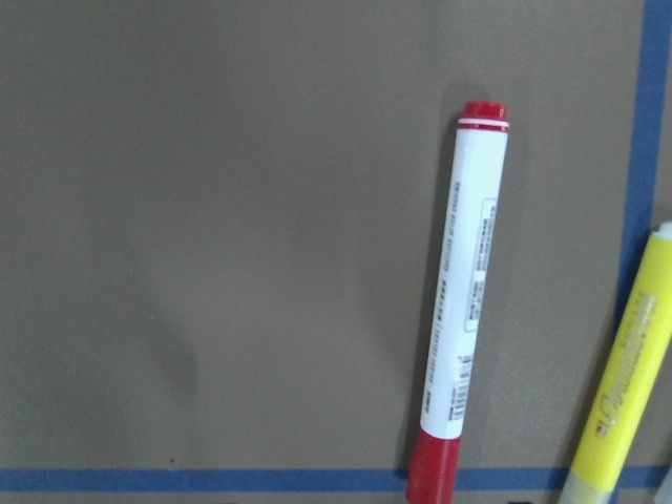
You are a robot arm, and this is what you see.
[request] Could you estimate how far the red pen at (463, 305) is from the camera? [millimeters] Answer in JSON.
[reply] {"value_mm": 164}
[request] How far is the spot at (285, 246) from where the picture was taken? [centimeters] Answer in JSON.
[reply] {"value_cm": 17.2}
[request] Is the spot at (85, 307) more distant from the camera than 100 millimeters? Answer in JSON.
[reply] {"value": true}
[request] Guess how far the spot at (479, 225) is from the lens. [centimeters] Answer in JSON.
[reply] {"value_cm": 15.9}
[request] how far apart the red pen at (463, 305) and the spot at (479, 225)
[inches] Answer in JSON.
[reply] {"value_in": 1.1}
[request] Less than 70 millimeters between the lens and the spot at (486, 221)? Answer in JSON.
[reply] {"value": false}
